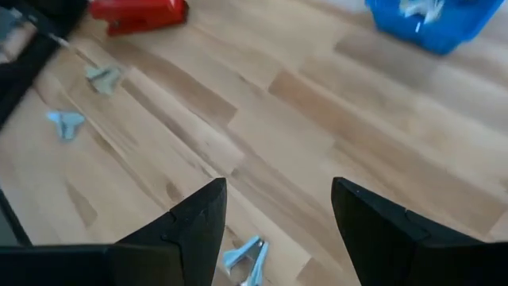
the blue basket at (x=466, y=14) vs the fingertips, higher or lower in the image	higher
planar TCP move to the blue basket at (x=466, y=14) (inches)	right 8.9, up 3.6
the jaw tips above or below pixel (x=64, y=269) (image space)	above
